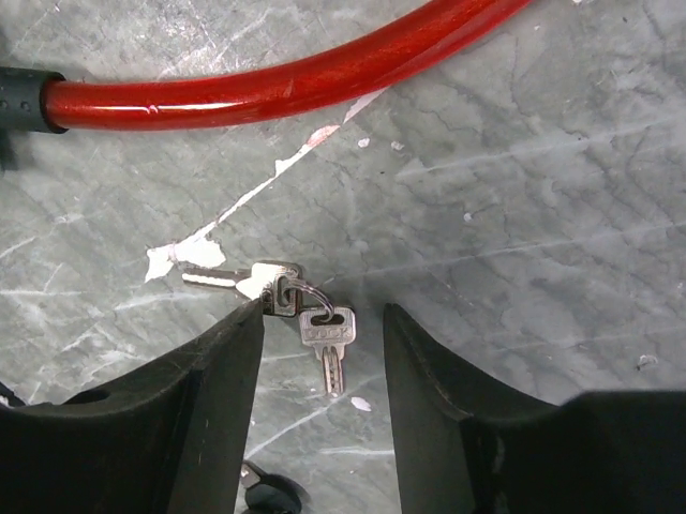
<question>From where this photo was taken, how far away is the surface at <666, 25>?</question>
<answer>Looks like 0.105 meters.</answer>
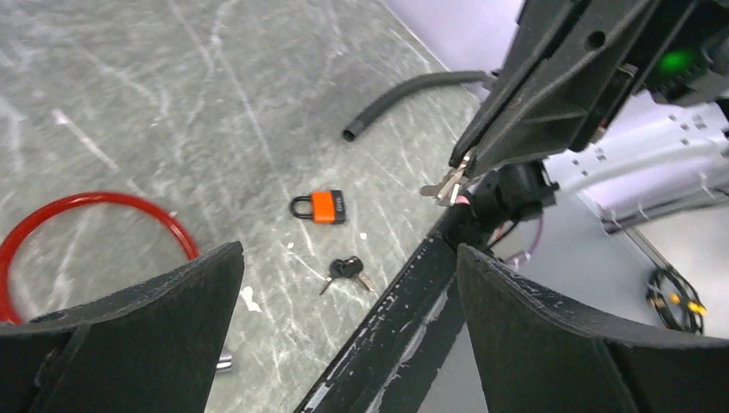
<question>From where this photo was taken, how far away is the surface at <282, 372>?</question>
<answer>Looks like 0.415 meters.</answer>
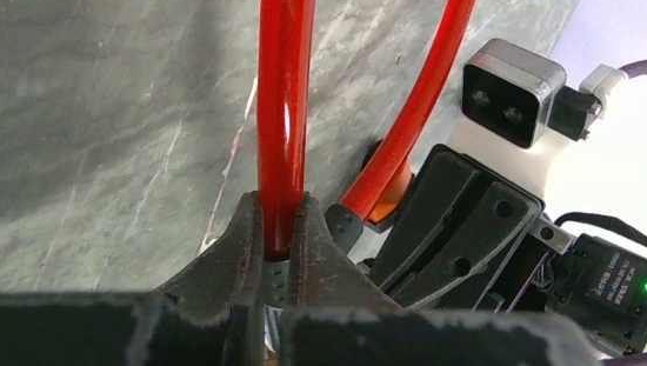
<question>From where this photo was taken, how far away is the surface at <355, 47>?</question>
<answer>Looks like 0.236 meters.</answer>
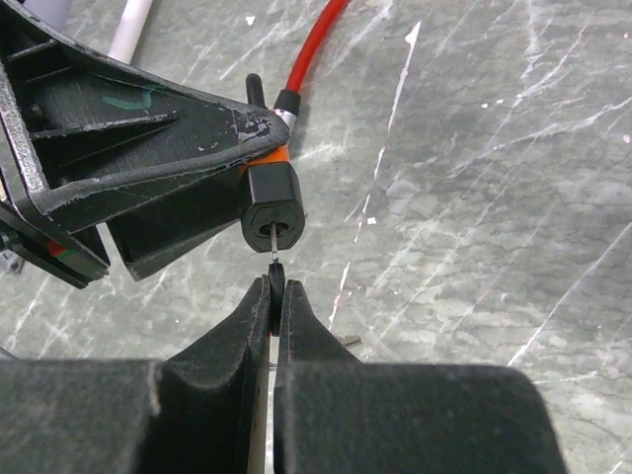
<question>From where this photo was taken, how far away is the surface at <102, 179>?</question>
<answer>Looks like 0.124 meters.</answer>
